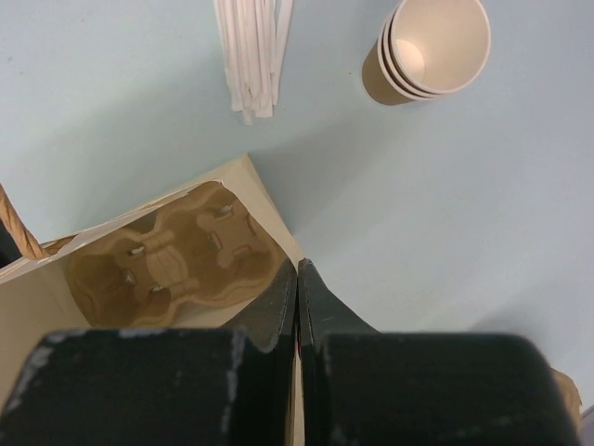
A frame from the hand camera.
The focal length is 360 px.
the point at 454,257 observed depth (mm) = 442
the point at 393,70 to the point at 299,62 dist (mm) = 122
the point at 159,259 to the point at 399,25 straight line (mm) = 318
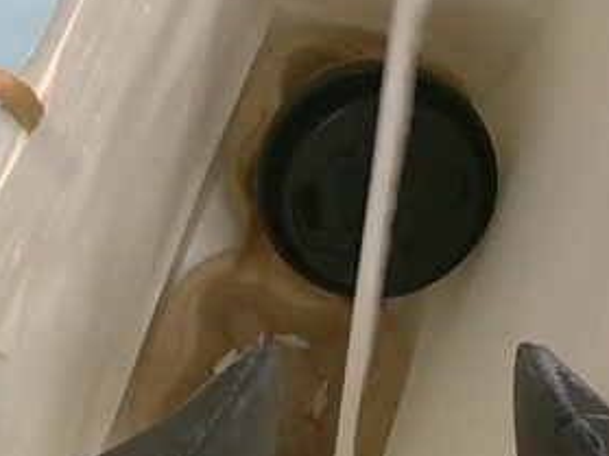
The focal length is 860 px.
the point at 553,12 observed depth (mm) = 280
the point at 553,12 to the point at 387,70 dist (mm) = 60
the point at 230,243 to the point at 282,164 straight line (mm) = 93
